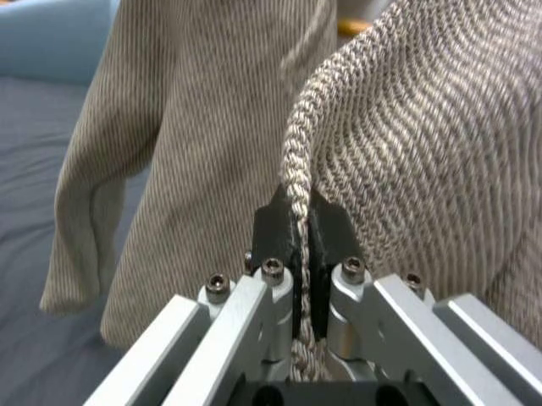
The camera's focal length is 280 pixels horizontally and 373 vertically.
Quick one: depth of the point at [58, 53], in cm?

105.7 cm.

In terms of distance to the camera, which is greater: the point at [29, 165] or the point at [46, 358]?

The point at [29, 165].

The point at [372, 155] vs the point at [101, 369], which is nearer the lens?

The point at [372, 155].

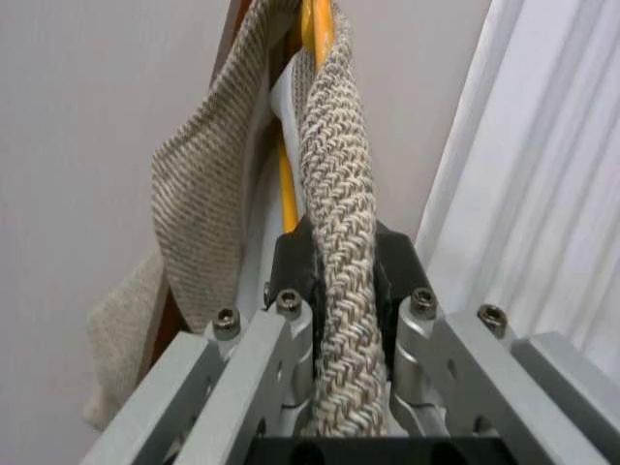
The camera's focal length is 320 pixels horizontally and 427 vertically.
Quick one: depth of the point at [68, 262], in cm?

42.9 cm.

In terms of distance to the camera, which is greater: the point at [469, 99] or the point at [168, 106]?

The point at [469, 99].

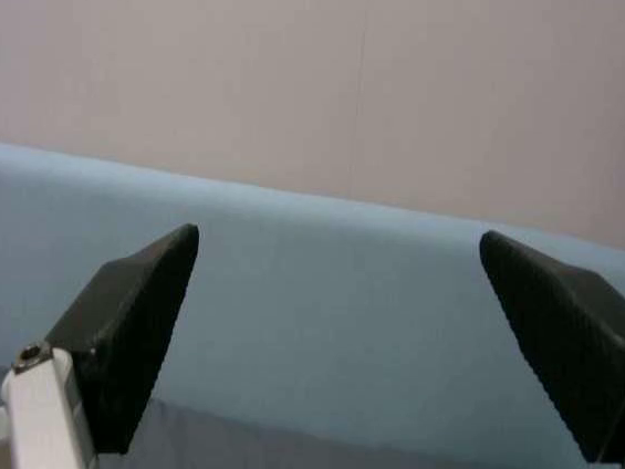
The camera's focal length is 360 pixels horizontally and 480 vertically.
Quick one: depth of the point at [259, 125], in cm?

85.6 cm.

